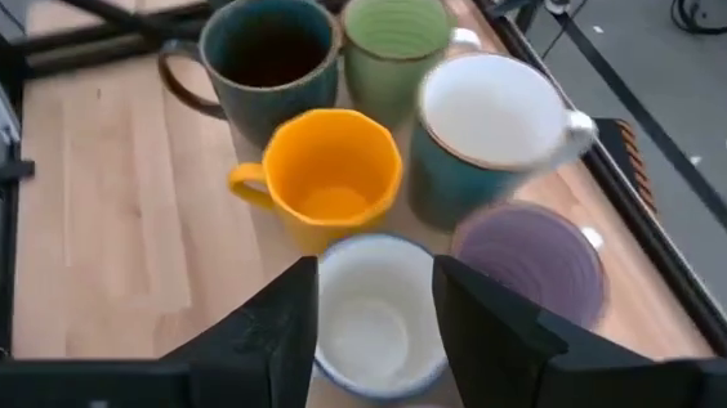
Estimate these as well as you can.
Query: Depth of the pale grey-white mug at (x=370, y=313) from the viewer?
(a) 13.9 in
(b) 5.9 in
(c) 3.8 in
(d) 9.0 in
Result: d
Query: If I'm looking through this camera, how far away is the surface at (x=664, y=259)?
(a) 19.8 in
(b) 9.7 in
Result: a
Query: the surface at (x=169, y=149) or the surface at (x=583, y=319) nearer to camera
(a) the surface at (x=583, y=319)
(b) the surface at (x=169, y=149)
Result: a
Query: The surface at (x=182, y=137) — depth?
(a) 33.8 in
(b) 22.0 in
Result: b
